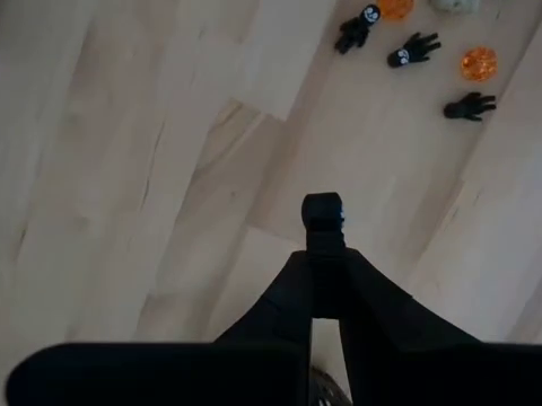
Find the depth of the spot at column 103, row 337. 28.3cm
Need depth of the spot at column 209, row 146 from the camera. 25.6cm
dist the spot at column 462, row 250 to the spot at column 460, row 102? 11.7cm
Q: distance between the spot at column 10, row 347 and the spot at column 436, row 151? 35.1cm
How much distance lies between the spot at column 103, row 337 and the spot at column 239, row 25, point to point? 24.8cm
